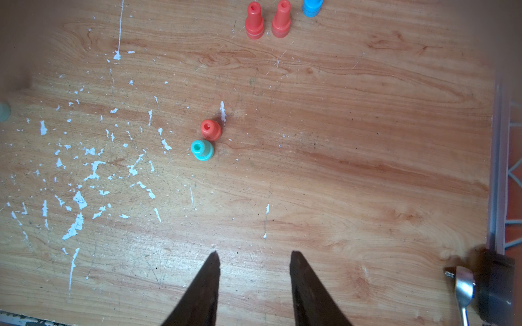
Suppose the gripper slides to the right. Is it moving toward the red stamp at pixel 210,129? Yes or no?
No.
Avoiding the red stamp at pixel 210,129: gripper up or down in frame?
Down.
Which side of the image would the red stamp at pixel 210,129 move toward on its way to the spoon at pixel 465,287, the left or the right?
Right.
So the gripper's too close to the spoon at pixel 465,287 — which way should it move in the image, up or down?
Up.
What displacement of the spoon at pixel 465,287, in camera-frame left/right, up/down and forward/back, would make it coincide with the teal stamp at pixel 202,150?
0.315 meters left / 0.154 meters up / 0.001 meters forward.
